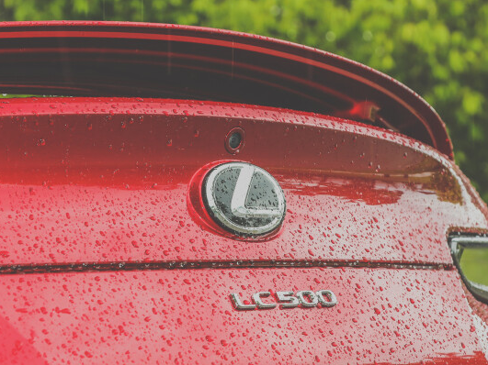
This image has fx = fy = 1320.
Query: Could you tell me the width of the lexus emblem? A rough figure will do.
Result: About 0.1 m.
